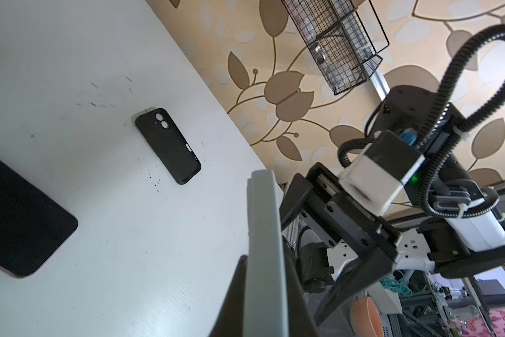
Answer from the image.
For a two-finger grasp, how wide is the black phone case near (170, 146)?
Around 2.7in
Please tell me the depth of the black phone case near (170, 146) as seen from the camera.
Around 18.1in
